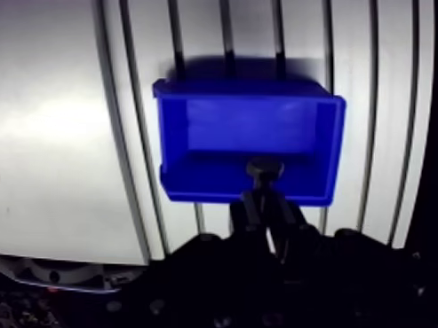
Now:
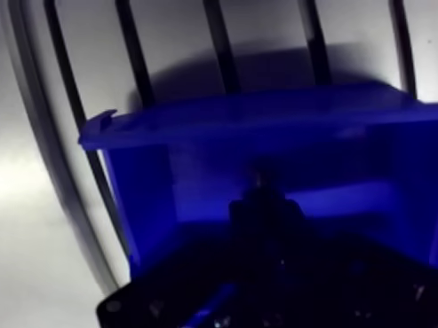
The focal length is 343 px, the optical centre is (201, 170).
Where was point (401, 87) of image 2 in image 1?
[325, 86]
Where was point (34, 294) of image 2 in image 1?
[68, 204]
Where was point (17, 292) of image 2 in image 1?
[52, 204]
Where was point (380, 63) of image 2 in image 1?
[315, 71]
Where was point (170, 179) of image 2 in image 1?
[187, 122]
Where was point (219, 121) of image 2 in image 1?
[232, 92]
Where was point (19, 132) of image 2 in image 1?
[90, 85]
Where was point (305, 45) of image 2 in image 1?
[274, 56]
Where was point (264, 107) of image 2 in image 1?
[251, 88]
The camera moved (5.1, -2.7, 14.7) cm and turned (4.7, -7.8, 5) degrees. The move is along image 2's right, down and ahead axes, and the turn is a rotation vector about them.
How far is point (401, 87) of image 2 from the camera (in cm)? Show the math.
In image 1: (325, 86)
Lens distortion: too large to triangulate
Depth by eye ~ 16.4 cm
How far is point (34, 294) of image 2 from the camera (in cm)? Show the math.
In image 1: (68, 204)
Lens distortion: too large to triangulate
Depth by eye ~ 27.8 cm
